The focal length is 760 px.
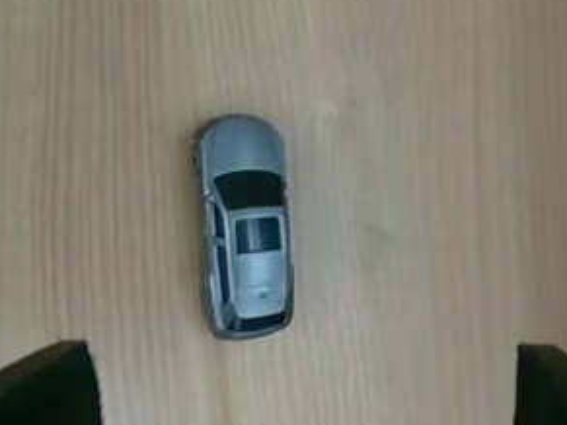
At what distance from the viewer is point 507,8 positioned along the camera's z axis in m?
0.278

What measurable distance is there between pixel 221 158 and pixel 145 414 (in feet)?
0.268

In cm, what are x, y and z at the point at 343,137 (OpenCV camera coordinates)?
(2.1, -2.6, 26.0)

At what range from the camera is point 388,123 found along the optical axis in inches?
10.41

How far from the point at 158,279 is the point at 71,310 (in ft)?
0.086

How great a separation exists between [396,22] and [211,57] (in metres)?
0.068

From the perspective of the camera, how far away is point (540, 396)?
0.099 metres

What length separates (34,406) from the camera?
0.341 feet

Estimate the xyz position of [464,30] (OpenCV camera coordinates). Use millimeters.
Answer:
(68, -68, 273)

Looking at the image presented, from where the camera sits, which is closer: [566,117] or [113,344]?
[113,344]

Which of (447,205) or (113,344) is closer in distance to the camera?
(113,344)

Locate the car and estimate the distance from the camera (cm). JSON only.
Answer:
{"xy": [244, 223], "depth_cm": 22.7}

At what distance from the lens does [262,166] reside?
232mm

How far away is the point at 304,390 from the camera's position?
0.257m

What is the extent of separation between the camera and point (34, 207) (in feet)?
0.761

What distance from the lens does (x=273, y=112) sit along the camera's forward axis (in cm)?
25.2

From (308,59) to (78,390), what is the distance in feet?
0.537
